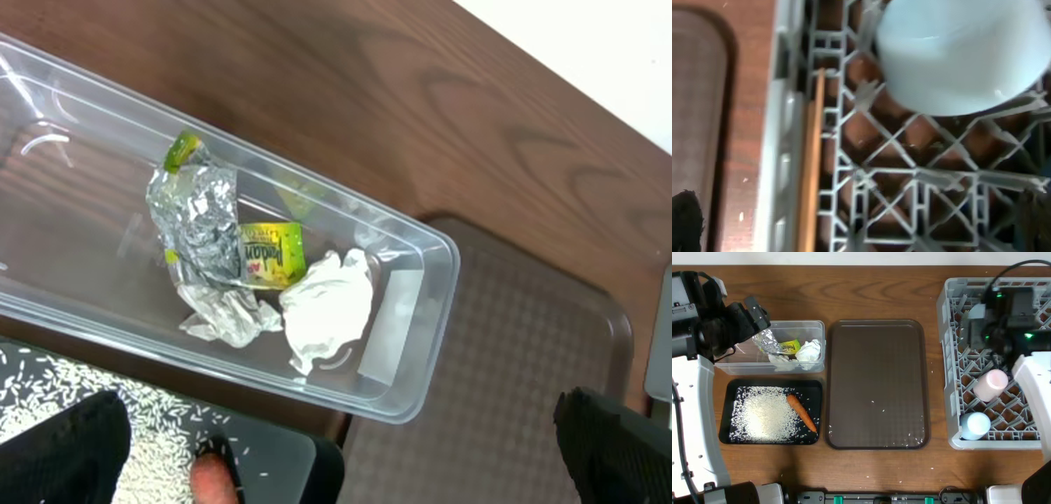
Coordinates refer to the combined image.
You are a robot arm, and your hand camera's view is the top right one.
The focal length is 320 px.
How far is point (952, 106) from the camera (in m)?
0.192
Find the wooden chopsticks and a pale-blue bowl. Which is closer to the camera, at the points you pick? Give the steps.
Wooden chopsticks: pixel (807, 191), depth ≈ 24.7 cm
Pale-blue bowl: pixel (965, 39), depth ≈ 17.9 cm
Compare the depths: 17.9 < 24.7
Closer: pale-blue bowl
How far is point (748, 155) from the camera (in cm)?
27.4
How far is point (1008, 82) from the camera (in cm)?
18.2
